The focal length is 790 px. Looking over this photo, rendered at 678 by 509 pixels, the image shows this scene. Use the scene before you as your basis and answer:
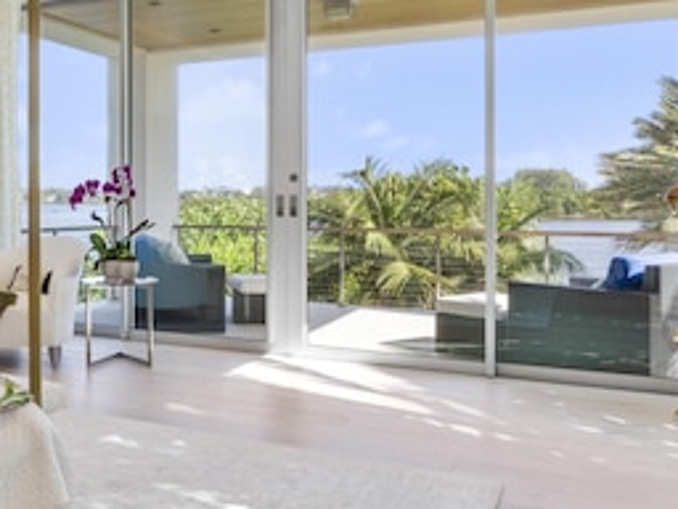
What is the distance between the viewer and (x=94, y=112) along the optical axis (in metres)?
5.73

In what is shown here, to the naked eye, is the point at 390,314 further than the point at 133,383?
Yes

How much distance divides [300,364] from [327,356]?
0.28 m

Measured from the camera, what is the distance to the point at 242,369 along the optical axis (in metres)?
4.85

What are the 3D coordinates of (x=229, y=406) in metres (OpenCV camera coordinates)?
(-0.58, 0.77, 4.03)

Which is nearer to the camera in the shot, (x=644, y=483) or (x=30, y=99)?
(x=30, y=99)

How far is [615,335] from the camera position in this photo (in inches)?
191

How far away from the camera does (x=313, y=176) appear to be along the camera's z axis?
5.25m

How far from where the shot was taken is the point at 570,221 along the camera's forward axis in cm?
484

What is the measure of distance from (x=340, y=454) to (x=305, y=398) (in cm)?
90

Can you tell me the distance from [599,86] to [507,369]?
5.57ft

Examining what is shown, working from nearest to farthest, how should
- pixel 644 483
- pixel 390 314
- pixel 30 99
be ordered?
pixel 30 99, pixel 644 483, pixel 390 314

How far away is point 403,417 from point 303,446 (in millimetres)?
712

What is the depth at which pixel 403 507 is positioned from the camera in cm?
283

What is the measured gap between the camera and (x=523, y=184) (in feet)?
16.1

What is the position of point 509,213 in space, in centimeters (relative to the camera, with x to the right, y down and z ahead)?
(95, -25, 494)

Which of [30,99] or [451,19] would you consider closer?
[30,99]

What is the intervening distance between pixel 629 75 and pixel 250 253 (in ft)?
8.24

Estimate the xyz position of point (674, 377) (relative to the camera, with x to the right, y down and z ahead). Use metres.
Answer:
(1.74, 0.65, 4.77)

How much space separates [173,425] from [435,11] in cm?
300

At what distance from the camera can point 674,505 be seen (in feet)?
10.1

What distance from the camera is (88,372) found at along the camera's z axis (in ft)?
15.1

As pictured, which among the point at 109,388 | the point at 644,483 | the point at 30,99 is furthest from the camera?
the point at 109,388
